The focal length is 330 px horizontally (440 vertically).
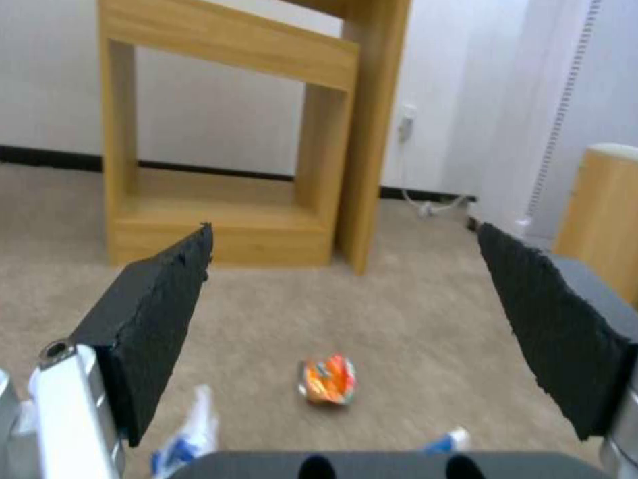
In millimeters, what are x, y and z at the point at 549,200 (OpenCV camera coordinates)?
(918, -116, 1278)

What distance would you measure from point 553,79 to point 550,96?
0.148 feet

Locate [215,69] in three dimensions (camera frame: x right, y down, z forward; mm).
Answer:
(-414, -511, 1297)

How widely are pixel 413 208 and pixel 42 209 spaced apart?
1483 mm

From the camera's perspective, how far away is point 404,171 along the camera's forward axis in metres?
1.73

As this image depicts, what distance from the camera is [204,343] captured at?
2.094 ft

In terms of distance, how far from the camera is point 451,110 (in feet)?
5.61

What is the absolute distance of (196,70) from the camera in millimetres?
1279

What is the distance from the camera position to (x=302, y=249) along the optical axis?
0.94 metres

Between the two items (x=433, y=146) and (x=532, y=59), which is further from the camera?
(x=433, y=146)

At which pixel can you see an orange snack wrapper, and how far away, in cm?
[328, 380], 56.8 cm

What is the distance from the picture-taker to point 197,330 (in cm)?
66.6

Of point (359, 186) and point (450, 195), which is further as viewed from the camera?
point (450, 195)

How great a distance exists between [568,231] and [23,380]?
136.9 cm

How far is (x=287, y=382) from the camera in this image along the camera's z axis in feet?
1.98

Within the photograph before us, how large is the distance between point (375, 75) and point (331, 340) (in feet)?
1.78

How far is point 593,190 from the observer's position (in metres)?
0.96
